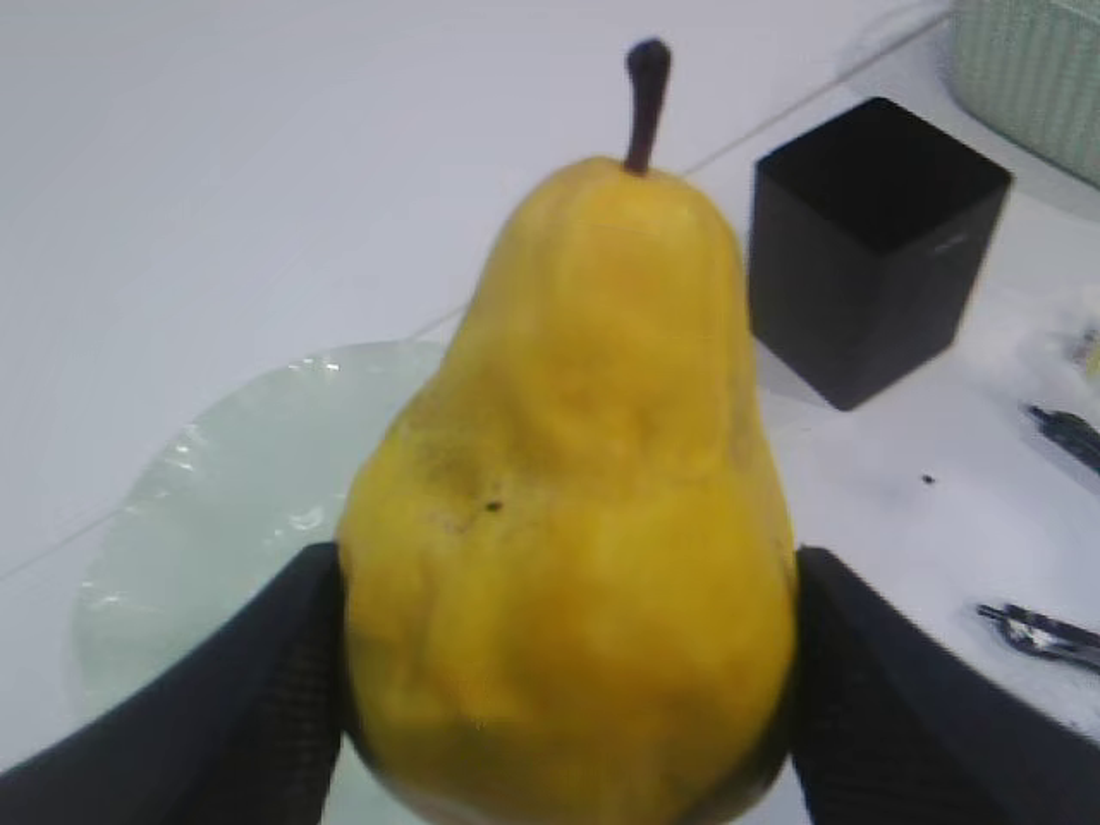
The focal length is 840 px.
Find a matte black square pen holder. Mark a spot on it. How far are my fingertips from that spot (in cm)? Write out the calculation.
Where the fingertips would meet: at (566, 606), depth ≈ 12.0 cm
Matte black square pen holder: at (877, 210), depth ≈ 33.1 cm
Ahead = object depth - fingertip depth = 33.1 - 12.0 = 21.1 cm
Right of the fingertips ≈ 12.5 cm
Down from the fingertips ≈ -9.9 cm
Straight-line distance = √(ahead² + right² + down²) = √(21.1² + 12.5² + (-9.9)²) = 26.4 cm
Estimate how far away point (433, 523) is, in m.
0.096
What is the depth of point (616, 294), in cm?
9.2
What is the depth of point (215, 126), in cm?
59.5
